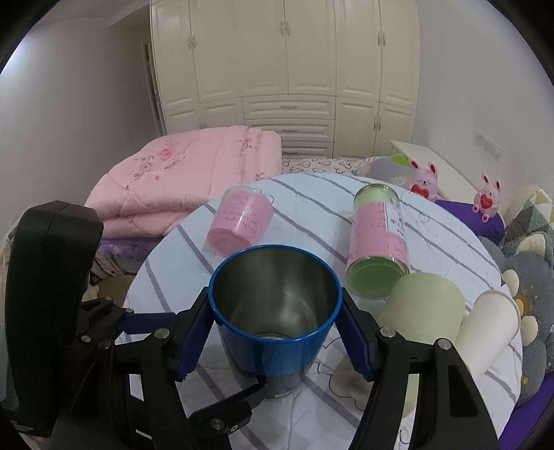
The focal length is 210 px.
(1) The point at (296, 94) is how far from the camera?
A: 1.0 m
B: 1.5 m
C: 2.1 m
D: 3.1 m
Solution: B
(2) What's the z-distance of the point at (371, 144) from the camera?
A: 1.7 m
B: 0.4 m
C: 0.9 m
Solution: A
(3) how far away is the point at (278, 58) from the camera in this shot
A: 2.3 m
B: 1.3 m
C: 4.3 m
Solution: B
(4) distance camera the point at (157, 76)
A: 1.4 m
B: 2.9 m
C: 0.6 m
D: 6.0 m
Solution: A
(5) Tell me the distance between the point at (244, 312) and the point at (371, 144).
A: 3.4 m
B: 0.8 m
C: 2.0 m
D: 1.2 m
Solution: C
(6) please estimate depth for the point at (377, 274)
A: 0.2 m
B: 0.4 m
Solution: A
